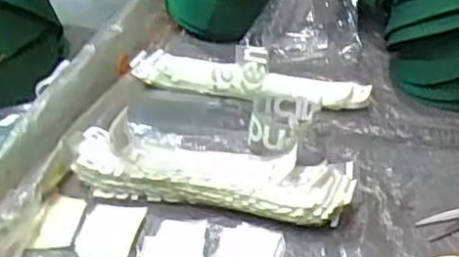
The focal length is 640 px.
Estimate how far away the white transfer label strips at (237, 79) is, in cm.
91.4
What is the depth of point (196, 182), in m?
0.740
